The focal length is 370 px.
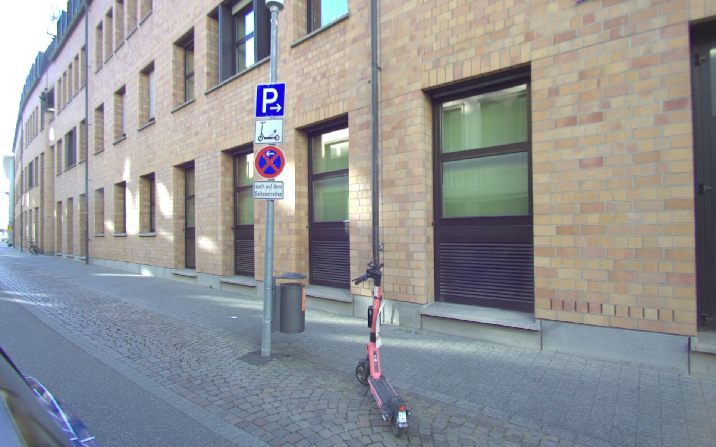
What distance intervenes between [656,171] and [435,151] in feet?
8.86

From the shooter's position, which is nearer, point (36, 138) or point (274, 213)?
point (274, 213)

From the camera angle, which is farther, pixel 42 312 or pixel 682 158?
pixel 42 312

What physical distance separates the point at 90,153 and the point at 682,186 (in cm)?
2180

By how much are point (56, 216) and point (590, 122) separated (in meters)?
29.3

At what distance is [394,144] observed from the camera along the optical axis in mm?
5828

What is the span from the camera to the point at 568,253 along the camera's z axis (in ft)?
14.2

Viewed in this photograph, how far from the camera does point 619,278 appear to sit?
4.07m

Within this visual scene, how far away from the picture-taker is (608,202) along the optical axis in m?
4.14

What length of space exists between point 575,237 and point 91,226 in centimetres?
2042

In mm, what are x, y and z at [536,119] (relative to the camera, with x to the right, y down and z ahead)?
(2407, -1312, 4859)

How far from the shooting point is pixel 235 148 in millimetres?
9147

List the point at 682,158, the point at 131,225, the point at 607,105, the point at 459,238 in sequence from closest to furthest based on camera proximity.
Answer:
1. the point at 682,158
2. the point at 607,105
3. the point at 459,238
4. the point at 131,225

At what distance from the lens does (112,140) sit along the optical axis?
52.0 feet

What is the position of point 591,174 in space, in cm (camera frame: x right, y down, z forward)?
(271, -52, 422)

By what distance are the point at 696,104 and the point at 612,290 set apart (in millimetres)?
2000

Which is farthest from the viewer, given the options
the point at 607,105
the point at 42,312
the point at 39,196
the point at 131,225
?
the point at 39,196

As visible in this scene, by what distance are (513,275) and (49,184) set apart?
30.9m

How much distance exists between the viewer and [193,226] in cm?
1193

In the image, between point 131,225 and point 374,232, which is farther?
point 131,225

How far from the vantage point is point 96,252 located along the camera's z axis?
57.0 feet

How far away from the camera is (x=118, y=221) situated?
51.4 feet

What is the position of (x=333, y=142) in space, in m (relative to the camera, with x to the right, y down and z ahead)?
(-0.39, -1.59, 7.62)
